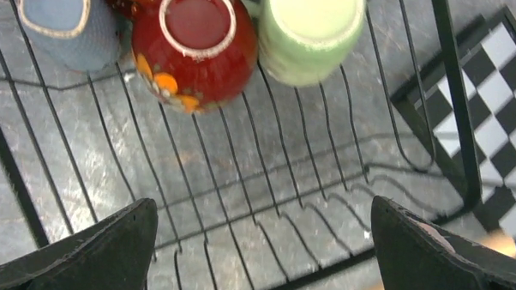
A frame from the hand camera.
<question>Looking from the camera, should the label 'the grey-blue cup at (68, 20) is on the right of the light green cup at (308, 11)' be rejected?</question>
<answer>yes</answer>
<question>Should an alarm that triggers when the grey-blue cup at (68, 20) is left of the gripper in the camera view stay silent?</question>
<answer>no</answer>
